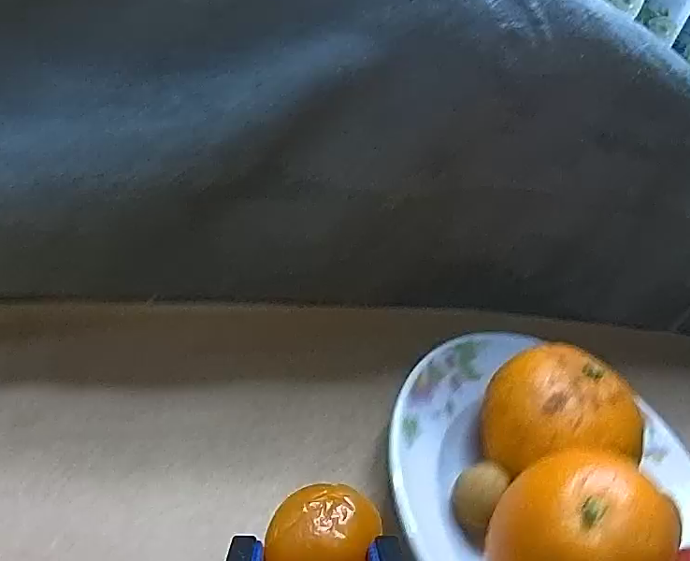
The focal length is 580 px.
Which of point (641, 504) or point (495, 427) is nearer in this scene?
point (641, 504)

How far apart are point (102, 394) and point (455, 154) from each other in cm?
16.1

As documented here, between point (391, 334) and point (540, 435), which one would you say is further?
point (391, 334)

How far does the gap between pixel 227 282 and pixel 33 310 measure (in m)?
0.076

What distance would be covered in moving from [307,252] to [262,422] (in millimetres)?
67

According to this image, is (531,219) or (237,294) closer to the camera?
(237,294)

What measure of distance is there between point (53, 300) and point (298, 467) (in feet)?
0.367

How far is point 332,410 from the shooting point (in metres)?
0.227

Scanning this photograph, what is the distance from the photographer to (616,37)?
21.8 cm

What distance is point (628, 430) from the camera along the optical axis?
19.9 centimetres

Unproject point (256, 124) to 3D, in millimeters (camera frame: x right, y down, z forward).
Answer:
(-27, -51, 179)

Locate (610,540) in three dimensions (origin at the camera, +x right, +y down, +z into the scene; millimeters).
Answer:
(72, 65, 129)

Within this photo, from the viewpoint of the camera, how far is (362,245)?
0.229 m

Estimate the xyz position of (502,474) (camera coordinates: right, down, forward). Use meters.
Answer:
(0.060, 0.070, 0.200)

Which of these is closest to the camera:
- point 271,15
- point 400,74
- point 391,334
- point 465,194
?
point 271,15

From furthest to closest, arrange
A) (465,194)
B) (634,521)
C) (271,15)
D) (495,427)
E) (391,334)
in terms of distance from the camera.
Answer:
(391,334), (465,194), (495,427), (271,15), (634,521)

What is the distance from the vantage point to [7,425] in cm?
16.8

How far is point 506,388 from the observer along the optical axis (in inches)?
8.43

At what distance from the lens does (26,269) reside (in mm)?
178

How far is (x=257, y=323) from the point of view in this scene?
0.232m

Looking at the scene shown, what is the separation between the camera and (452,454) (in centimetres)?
21.8

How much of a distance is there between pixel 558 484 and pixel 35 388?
6.98 inches

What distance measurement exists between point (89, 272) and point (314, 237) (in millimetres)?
83
